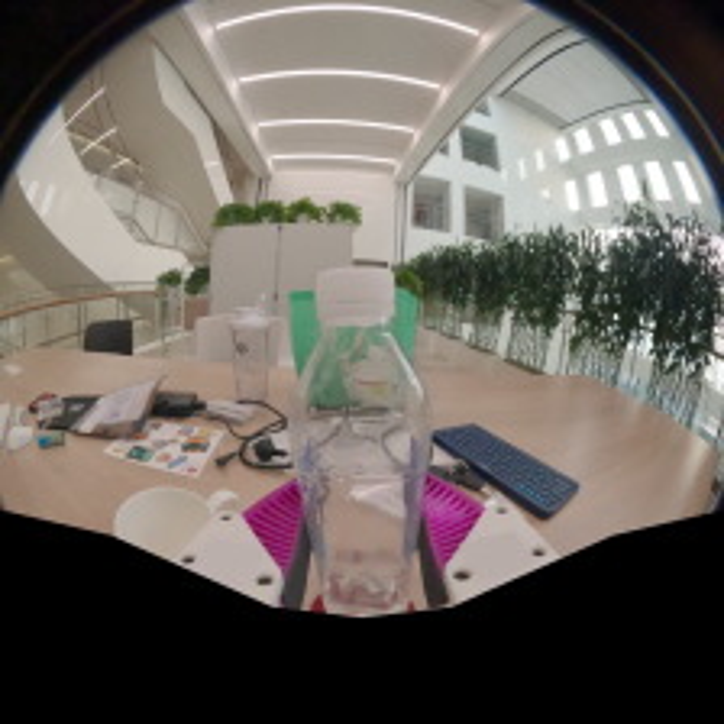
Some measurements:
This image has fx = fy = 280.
Q: Which is at less depth: the pale tabletop at 583,437 or the dark flat keyboard at 509,470? Use a full sentence.
A: Out of the pale tabletop at 583,437 and the dark flat keyboard at 509,470, closest to the camera is the dark flat keyboard.
Q: Which is closer: point 428,315, point 564,231? Use a full sentence.
A: In the depth comparison of point 428,315 and point 564,231, the closer one is point 564,231.
Q: Using depth, how far is point 564,231 from the pale tabletop at 583,437? A rough figure will do. Use a full sentence.
A: A straight line from point 564,231 to the pale tabletop at 583,437 would be 2.6 m long.
Q: In this picture, how far from the camera is point 315,156? A rough figure will do. Use a full sentence.
A: The z-distance from the camera to point 315,156 is 5.7 m.
Q: What distance is there between point 554,402 and the dark flat keyboard at 509,470? A rough figure will do. Use a full sentence.
A: The actual distance between point 554,402 and the dark flat keyboard at 509,470 is close to 0.5 m.
Q: Let me know the depth of point 499,334. A rough figure will do. Use a full sentence.
A: The distance from the camera to point 499,334 is 3.2 m.
